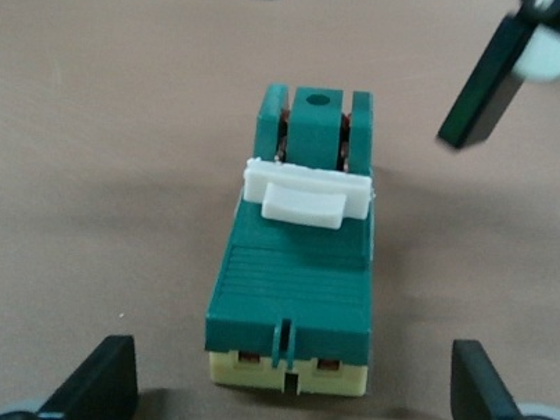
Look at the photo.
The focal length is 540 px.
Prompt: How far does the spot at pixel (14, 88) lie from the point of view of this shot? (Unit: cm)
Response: That's 30 centimetres.

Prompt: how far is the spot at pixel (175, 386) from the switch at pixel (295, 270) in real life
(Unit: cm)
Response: Around 5 centimetres, point to point.

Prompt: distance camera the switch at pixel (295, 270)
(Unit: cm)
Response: Maybe 15 centimetres.

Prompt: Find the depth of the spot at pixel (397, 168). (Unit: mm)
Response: That's 245 millimetres.

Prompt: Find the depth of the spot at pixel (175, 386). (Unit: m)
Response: It's about 0.16 metres away.

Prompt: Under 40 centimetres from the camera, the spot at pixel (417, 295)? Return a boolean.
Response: true

